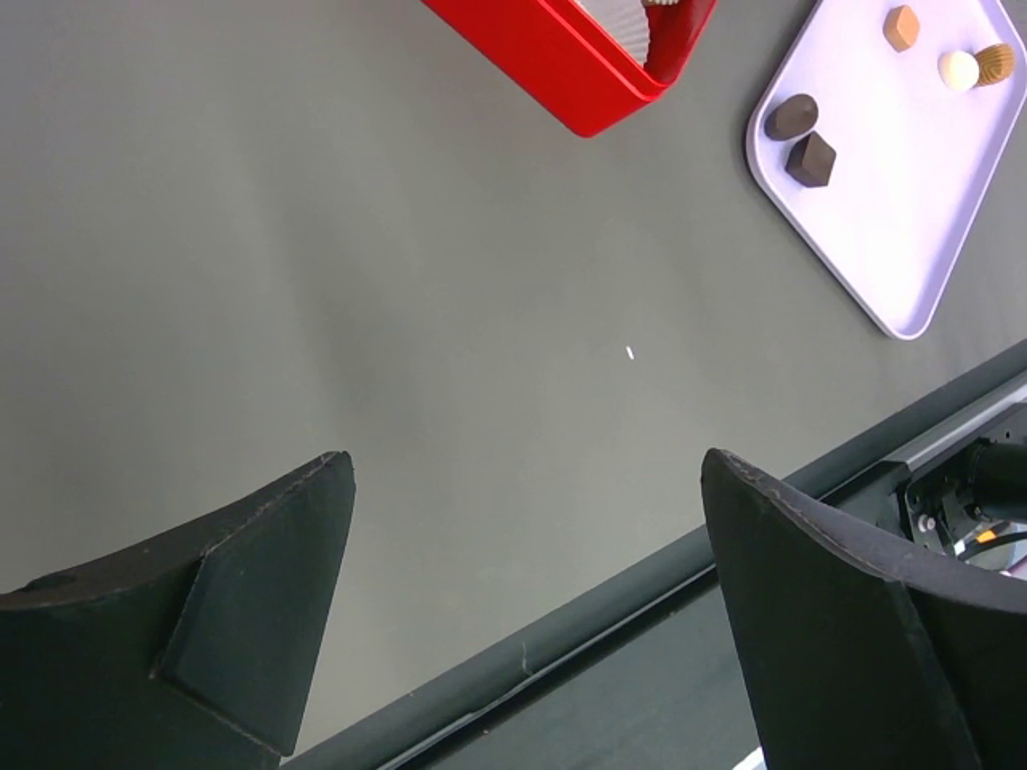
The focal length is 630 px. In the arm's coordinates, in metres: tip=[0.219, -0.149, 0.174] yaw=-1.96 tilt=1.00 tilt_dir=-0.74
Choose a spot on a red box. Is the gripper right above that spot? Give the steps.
Red box: at (548, 44)
Where the gripper would land: (368, 440)
Error right in the picture ≈ 0.070 m
Error up in the picture ≈ 0.182 m
Picture right, in the arm's axes = (cos(yaw), sin(yaw)) = (cos(-1.96), sin(-1.96)) = (-0.379, -0.925)
Picture up, in the arm's axes = (-sin(yaw), cos(yaw)) = (0.925, -0.379)
Move = error right × picture right + error up × picture up = 0.070 × (-0.379, -0.925) + 0.182 × (0.925, -0.379) = (0.142, -0.134) m
Goal = tip + move = (0.219, -0.149) + (0.142, -0.134) = (0.361, -0.283) m
Length of the move = √(0.142² + (-0.134)²) = 0.195 m
Lined up (within 0.02 m)? 0.195 ≥ 0.02, so no
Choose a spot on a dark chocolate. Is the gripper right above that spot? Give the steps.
Dark chocolate: at (796, 113)
Where the gripper would land: (368, 440)
Error right in the picture ≈ 0.259 m
Error up in the picture ≈ 0.198 m
Picture right, in the arm's axes = (cos(yaw), sin(yaw)) = (cos(-1.96), sin(-1.96)) = (-0.379, -0.925)
Picture up, in the arm's axes = (-sin(yaw), cos(yaw)) = (0.925, -0.379)
Move = error right × picture right + error up × picture up = 0.259 × (-0.379, -0.925) + 0.198 × (0.925, -0.379) = (0.085, -0.315) m
Goal = tip + move = (0.219, -0.149) + (0.085, -0.315) = (0.304, -0.464) m
Length of the move = √(0.085² + (-0.315)²) = 0.326 m
Lined up (within 0.02 m)? 0.326 ≥ 0.02, so no
